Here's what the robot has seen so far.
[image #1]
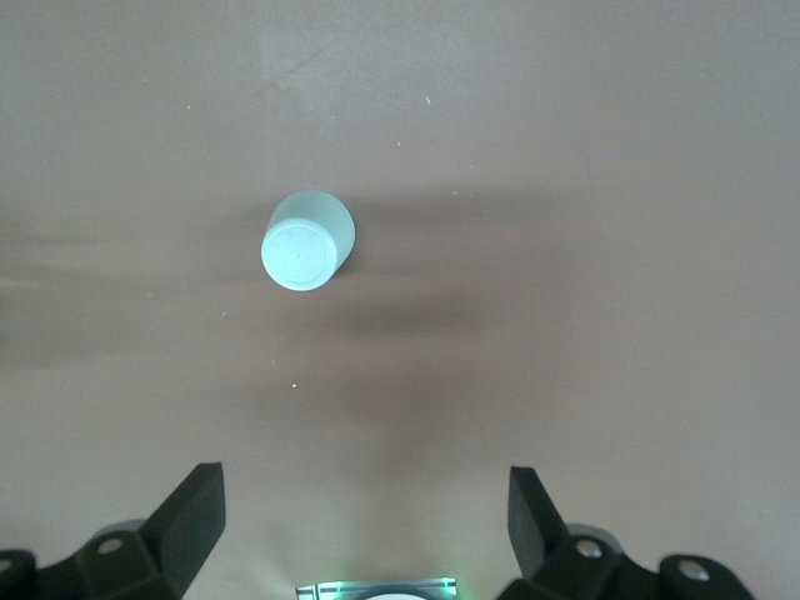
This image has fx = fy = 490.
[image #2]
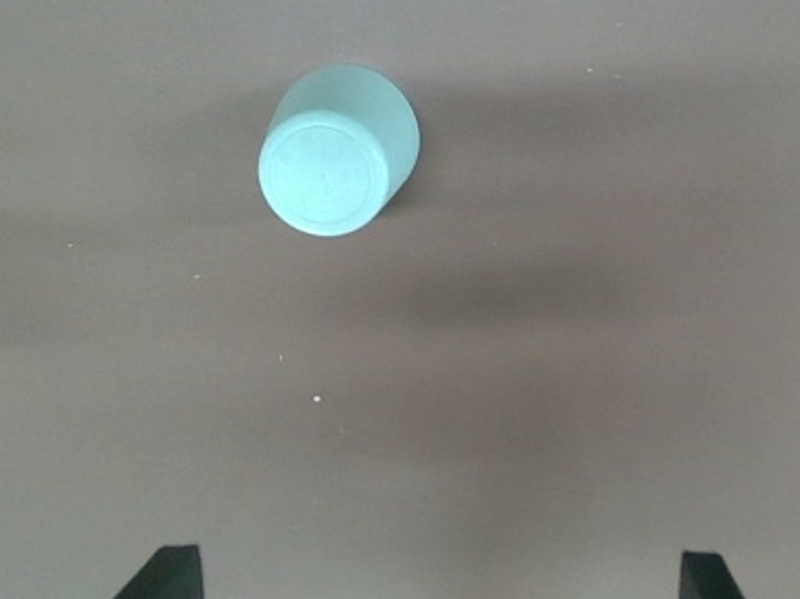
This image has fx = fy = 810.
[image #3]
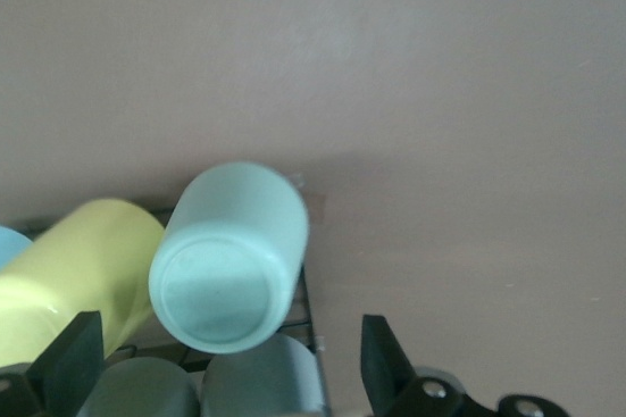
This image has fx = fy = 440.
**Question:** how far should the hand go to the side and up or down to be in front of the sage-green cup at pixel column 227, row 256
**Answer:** left: 0.2 inches, up: 0.9 inches

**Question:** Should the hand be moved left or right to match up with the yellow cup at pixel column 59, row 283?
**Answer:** left

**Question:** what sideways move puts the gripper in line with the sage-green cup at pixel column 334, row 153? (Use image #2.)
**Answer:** left: 2.3 inches

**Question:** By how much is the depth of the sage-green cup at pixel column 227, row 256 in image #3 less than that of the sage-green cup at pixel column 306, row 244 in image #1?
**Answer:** 7.1 inches

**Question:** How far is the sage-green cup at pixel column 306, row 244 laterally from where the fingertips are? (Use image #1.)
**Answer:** left: 2.3 inches

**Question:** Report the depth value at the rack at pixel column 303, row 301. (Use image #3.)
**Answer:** 13.5 inches

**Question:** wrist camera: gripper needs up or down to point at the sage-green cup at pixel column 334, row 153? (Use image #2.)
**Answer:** up

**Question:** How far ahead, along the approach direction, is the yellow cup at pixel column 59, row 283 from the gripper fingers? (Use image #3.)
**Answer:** 0.9 inches

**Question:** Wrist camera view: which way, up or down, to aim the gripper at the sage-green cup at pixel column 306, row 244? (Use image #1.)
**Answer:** up

